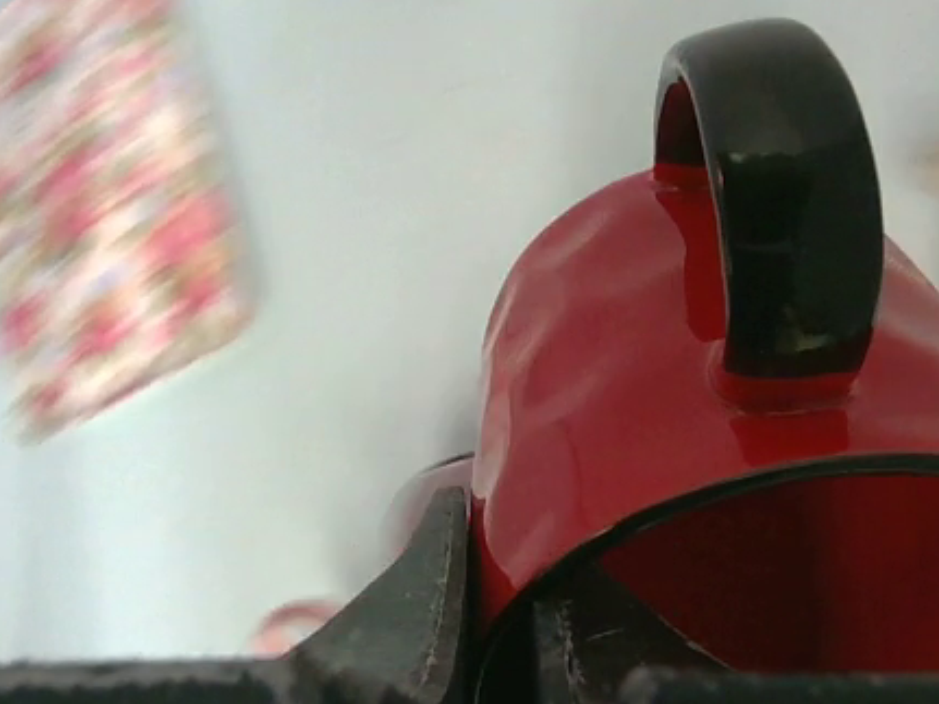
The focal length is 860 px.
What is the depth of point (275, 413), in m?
0.504
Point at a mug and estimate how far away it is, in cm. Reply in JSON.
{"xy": [744, 417], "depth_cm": 10.4}
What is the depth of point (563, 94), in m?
0.424
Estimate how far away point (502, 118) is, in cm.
43.9
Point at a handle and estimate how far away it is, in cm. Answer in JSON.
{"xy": [763, 123], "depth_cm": 9.1}
